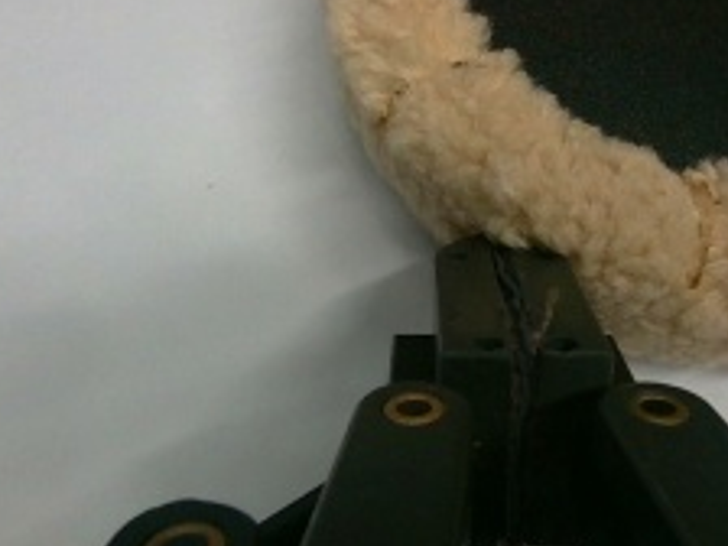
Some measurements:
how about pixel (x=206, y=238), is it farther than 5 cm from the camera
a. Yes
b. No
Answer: a
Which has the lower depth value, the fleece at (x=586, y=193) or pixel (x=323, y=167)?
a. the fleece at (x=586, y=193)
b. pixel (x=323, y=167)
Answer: a
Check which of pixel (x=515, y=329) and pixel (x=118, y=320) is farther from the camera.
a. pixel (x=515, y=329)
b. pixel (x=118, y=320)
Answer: b
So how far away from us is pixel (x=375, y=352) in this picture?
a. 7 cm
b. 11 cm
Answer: b
